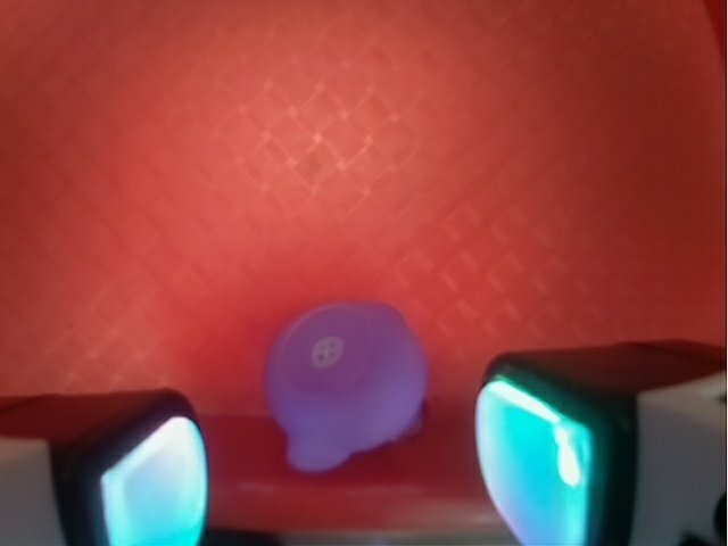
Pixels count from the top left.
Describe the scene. A rounded purple object sits near the edge of a red surface with a woven-looking texture. Two gripper fingers with glowing blue-green pads reach in from the lower left and lower right.
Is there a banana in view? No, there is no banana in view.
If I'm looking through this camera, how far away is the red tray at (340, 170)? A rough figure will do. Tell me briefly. Estimated at 9cm.
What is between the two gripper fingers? It is a small, rounded purple object that looks like plastic or rubber.
